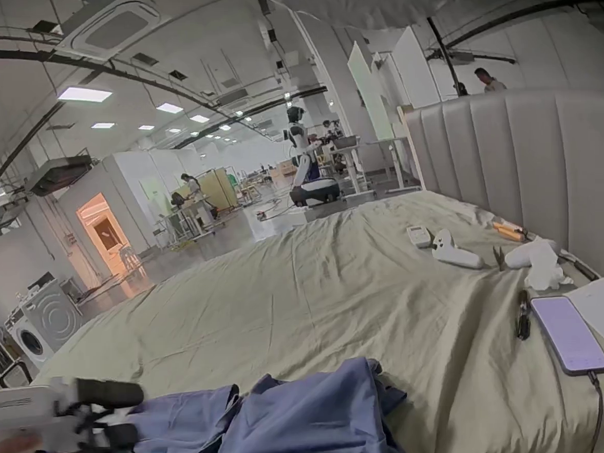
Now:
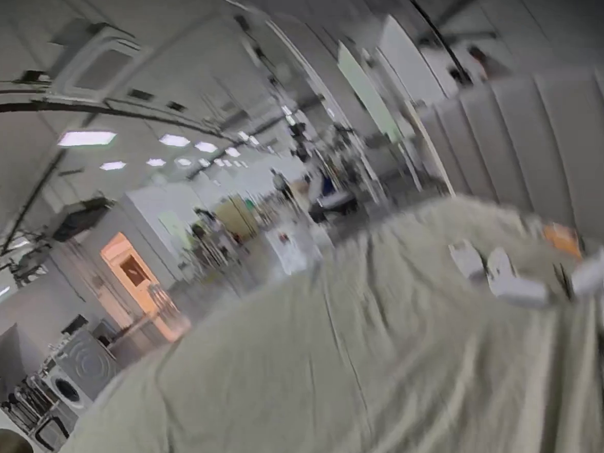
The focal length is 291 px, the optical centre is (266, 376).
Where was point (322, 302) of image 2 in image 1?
[288, 260]
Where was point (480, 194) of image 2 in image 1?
[447, 194]
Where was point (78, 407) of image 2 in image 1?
[40, 360]
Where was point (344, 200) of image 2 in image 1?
[326, 187]
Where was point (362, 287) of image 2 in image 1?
[325, 250]
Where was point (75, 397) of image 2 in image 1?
[39, 350]
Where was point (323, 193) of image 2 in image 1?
[308, 179]
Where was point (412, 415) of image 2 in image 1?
[352, 333]
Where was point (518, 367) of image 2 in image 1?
[444, 306]
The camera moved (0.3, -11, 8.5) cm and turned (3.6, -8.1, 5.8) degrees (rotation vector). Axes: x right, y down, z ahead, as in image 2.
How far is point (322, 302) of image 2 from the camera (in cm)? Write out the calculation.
Match in image 1: (288, 260)
Lens distortion: too large to triangulate
Depth by eye ≈ 75.8 cm
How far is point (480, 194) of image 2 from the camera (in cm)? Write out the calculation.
Match in image 1: (447, 194)
Lens distortion: too large to triangulate
Depth by eye ≈ 61.8 cm
